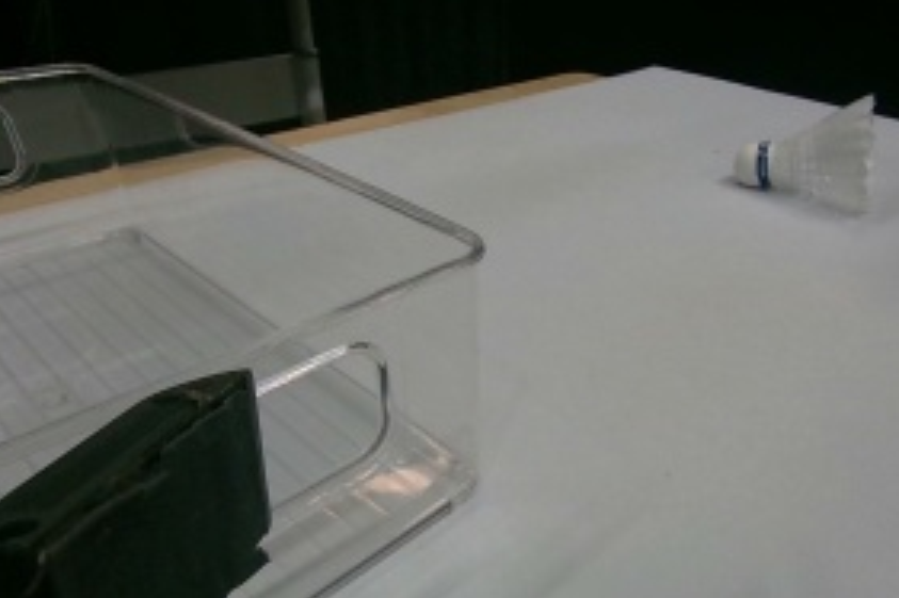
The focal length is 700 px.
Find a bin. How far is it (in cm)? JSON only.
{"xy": [164, 340], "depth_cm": 26.7}
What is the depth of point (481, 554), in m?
0.188
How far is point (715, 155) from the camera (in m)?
0.469
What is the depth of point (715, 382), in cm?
25.9
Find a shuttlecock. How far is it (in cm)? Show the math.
Position in the image: (817, 155)
Endpoints: (745, 143), (869, 156)
Span in the image = sqrt((869 - 745)^2 + (156 - 143)^2) = 125 px
Real span: about 7.0 cm
Distance from the camera = focal length * real span / span in the image = 700 * 7.0 / 125 = 39.2 cm
